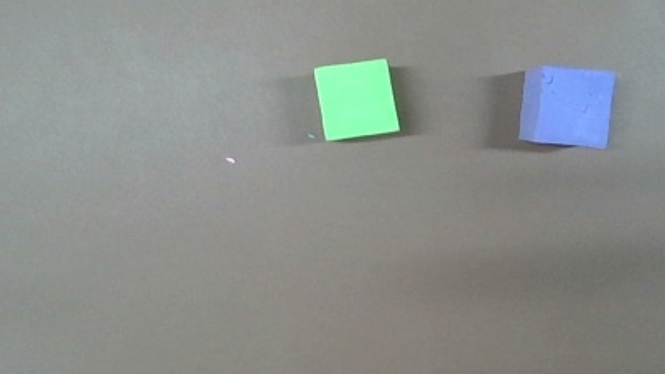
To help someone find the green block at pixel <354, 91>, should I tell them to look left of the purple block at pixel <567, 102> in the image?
yes
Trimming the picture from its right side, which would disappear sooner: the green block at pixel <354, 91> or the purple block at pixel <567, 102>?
the purple block
